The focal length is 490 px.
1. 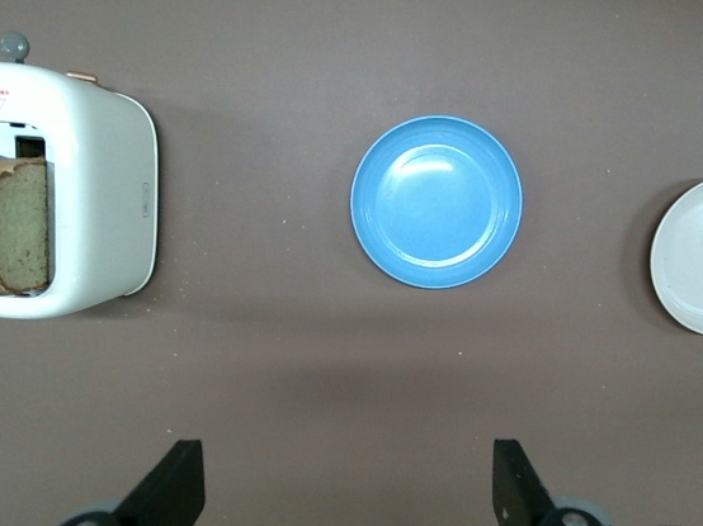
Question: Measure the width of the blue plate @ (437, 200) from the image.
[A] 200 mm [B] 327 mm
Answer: [A]

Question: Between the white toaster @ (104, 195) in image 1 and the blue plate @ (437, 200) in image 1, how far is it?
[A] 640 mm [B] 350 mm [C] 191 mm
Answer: [B]

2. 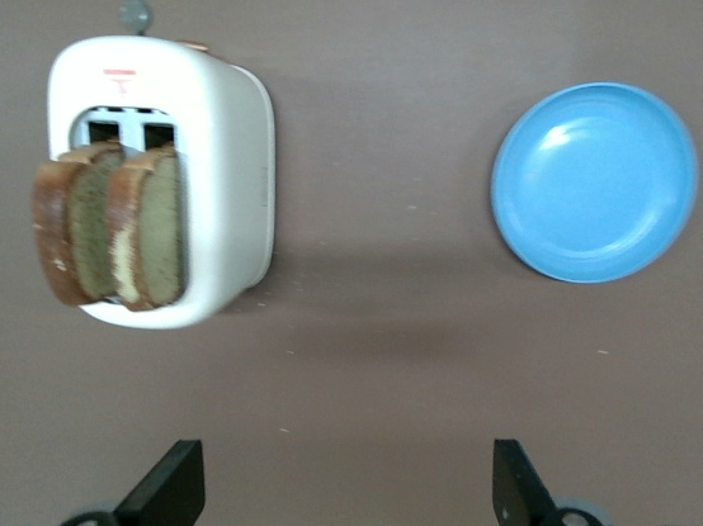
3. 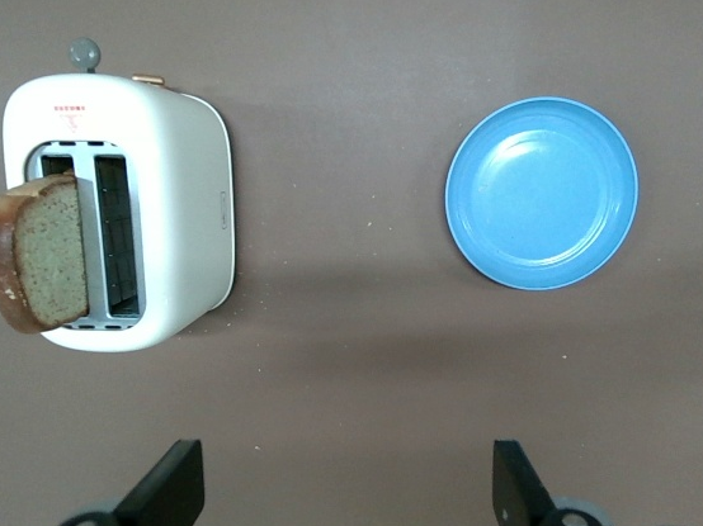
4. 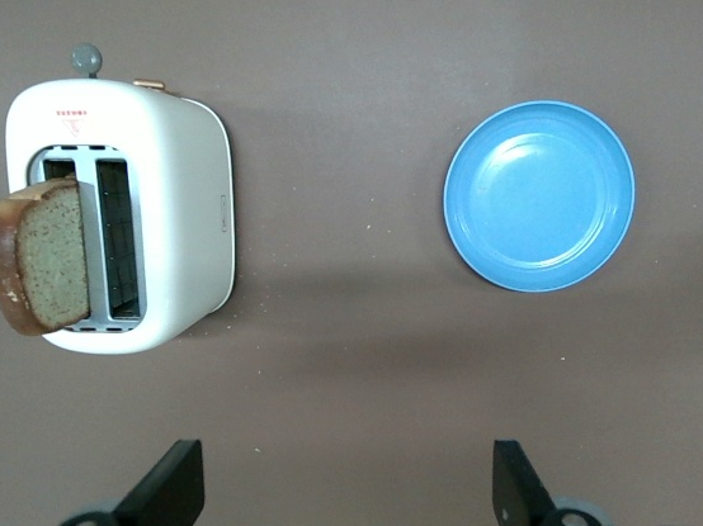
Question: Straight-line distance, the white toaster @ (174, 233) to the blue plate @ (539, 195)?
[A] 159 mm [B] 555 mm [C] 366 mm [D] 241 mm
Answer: [C]

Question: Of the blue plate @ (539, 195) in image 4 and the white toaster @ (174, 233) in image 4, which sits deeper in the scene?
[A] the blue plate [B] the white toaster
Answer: [A]

